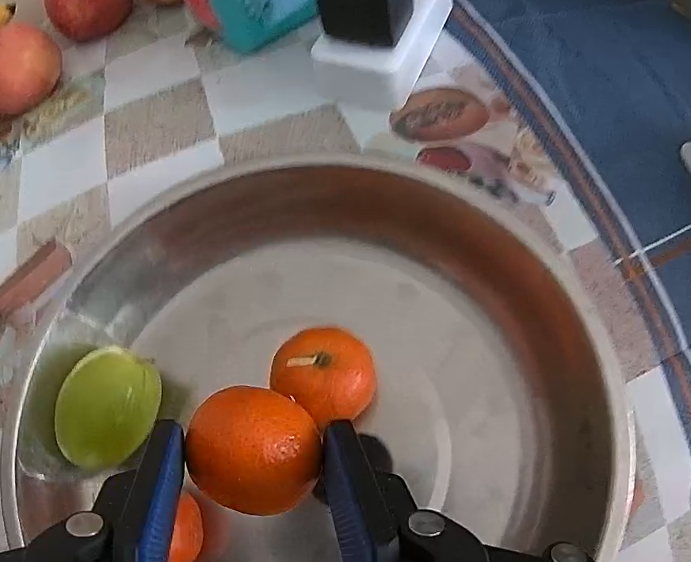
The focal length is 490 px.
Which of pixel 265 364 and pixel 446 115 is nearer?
pixel 265 364

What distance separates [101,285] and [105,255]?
13 millimetres

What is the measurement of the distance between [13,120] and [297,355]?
0.301m

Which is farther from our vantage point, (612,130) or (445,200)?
(612,130)

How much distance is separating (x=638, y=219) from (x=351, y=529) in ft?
0.644

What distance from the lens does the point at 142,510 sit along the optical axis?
0.078 metres

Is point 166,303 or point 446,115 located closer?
point 166,303

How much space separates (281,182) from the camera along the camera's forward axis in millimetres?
196

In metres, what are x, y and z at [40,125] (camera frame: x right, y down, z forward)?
(-0.204, -0.113, 0.276)

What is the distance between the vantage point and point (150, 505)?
80 mm

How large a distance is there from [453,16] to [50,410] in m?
0.313

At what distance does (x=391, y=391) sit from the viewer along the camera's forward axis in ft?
0.601

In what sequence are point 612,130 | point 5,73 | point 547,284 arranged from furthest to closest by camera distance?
point 5,73, point 612,130, point 547,284

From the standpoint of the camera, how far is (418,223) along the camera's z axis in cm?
19.2

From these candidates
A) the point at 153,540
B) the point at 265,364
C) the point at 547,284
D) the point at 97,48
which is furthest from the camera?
the point at 97,48

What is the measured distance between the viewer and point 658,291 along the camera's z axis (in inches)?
7.37

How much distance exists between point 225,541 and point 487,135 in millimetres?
218

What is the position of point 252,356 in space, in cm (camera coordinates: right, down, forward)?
(-3.8, 3.1, 19.4)

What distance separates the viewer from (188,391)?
190 millimetres

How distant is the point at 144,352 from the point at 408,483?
0.403ft

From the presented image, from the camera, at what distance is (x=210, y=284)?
20.6cm

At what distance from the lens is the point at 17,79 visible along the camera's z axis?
0.257m

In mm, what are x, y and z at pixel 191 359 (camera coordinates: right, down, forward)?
(-64, 33, 195)
